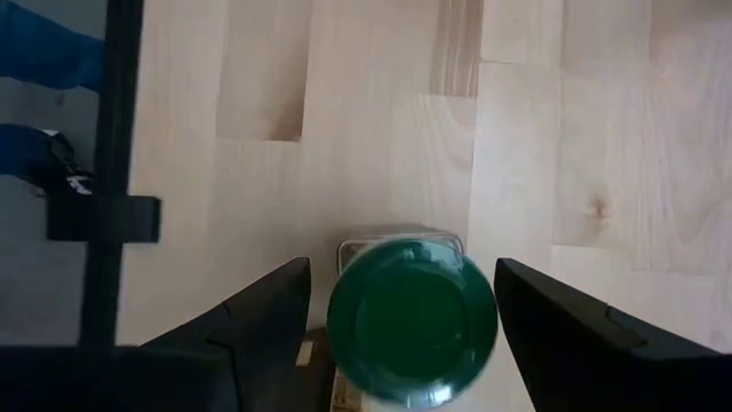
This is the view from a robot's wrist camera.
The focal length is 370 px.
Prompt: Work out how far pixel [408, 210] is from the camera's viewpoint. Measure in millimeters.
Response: 203 millimeters

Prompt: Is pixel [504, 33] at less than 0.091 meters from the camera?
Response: no

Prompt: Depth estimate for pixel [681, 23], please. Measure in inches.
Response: 8.1 inches

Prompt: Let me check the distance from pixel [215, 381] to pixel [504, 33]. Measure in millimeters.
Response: 218 millimeters

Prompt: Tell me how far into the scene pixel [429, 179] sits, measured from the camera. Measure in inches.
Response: 8.0 inches

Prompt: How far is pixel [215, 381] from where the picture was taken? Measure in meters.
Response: 0.052 meters

